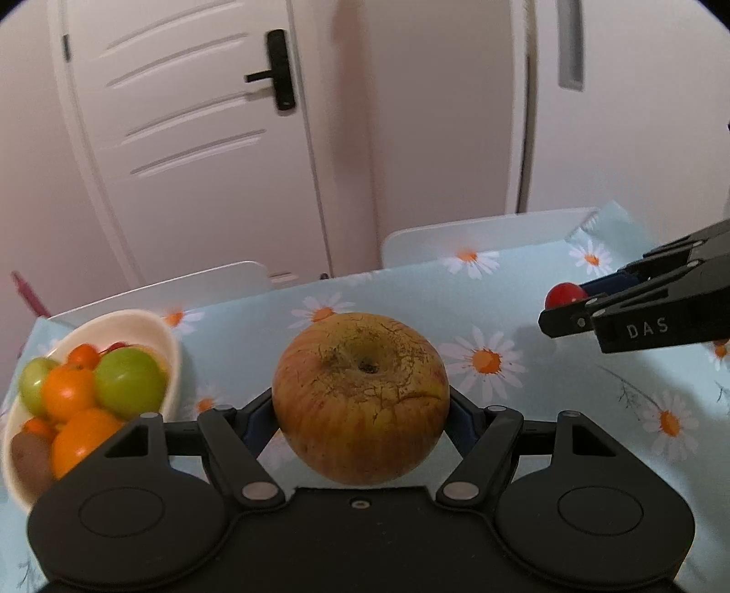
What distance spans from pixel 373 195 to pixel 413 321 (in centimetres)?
99.3

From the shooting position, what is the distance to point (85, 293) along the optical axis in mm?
843

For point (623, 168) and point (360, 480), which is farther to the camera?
point (623, 168)

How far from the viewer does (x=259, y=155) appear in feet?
3.215

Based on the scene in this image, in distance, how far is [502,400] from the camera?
201 millimetres

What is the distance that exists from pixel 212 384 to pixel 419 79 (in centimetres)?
59.2

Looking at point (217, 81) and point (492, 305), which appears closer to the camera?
point (492, 305)

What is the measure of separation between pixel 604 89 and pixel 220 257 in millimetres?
1235

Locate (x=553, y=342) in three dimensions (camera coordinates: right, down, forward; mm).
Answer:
(146, 21, 232)

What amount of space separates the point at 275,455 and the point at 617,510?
182 mm

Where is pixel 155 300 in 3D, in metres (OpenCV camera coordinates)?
(-0.194, -0.013, 0.280)

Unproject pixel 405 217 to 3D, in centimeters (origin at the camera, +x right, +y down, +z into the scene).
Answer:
(11.2, -24.8, 84.4)

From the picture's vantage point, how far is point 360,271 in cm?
136.7

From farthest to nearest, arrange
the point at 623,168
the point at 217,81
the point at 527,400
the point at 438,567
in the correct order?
1. the point at 217,81
2. the point at 623,168
3. the point at 527,400
4. the point at 438,567

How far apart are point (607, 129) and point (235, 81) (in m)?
0.979

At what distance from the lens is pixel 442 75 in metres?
0.422

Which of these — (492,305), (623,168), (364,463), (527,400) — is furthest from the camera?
(623,168)

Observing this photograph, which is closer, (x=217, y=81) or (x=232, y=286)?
(x=232, y=286)

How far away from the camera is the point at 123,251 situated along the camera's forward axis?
1046mm

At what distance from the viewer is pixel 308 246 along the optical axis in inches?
48.89

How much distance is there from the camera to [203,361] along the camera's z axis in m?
0.250

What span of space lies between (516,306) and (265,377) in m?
0.206

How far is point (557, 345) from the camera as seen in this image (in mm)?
229
